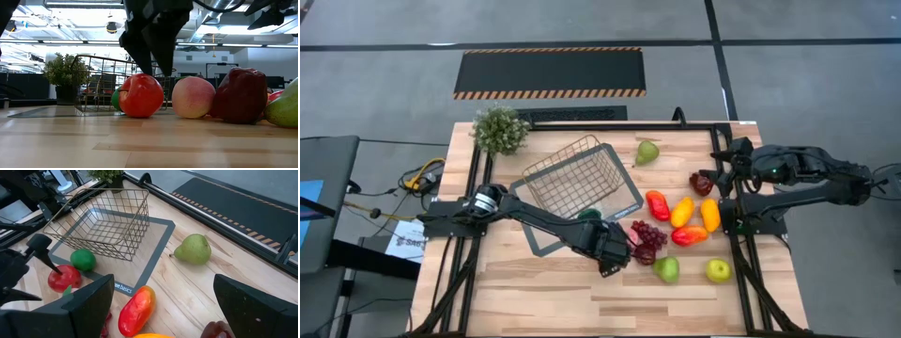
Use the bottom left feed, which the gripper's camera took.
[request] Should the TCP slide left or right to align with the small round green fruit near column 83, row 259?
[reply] left
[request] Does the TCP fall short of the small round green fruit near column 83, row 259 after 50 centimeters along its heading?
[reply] no
